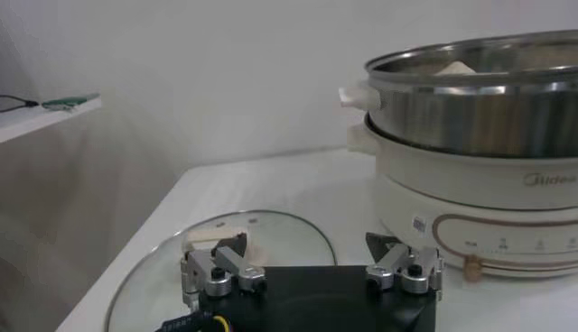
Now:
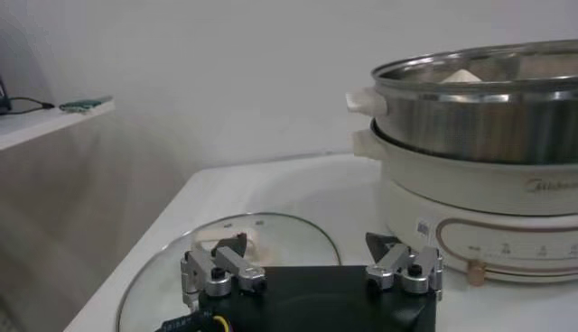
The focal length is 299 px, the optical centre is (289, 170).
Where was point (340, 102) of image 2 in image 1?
[334, 96]
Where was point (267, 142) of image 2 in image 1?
[260, 138]
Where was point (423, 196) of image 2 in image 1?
[418, 191]
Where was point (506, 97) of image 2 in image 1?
[502, 89]
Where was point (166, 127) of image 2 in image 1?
[156, 124]
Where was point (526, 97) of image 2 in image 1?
[522, 89]
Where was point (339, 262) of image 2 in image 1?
[334, 262]
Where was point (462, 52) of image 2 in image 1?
[458, 44]
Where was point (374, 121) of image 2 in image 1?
[368, 115]
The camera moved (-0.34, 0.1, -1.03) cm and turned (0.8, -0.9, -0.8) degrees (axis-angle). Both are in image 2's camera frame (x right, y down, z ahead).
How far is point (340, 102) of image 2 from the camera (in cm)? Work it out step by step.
Match in image 1: (334, 96)
Lens distortion: small
Without the rotation = (334, 96) rotated by (-0.8, 0.9, 0.8) degrees = (340, 101)
Parallax in y = 101 - 102 = -1 px, too small to triangulate
Estimated depth ~ 68.2 cm
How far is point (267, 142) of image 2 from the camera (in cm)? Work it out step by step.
Match in image 1: (260, 138)
Lens distortion: small
Without the rotation = (260, 138) rotated by (-0.8, 0.9, 0.8) degrees = (265, 142)
Parallax in x = 265 - 267 = -2 px, too small to triangulate
Estimated depth ~ 73.6 cm
